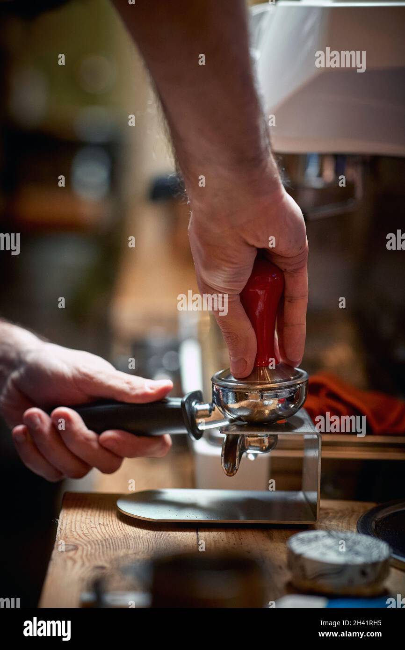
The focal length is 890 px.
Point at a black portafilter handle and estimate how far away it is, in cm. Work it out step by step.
Location: (144, 415)
Edges: (70, 408), (193, 415)
Apparent size = sqrt((193 - 70)^2 + (415 - 408)^2) = 123 px
Physical size: about 9.3 cm
Depth = focal length * physical size / apparent size = 890 * 9.3 / 123 = 67.3 cm
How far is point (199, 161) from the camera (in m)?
0.542
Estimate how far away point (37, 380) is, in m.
0.771
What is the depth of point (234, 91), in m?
0.514
